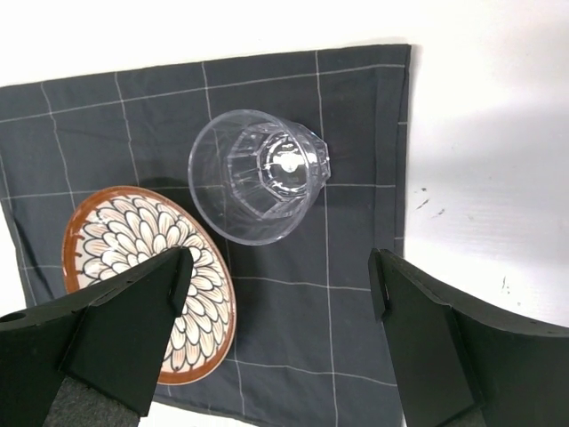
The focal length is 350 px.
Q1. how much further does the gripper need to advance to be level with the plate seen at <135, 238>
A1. ~5.0in

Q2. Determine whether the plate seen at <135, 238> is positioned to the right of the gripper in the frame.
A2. No

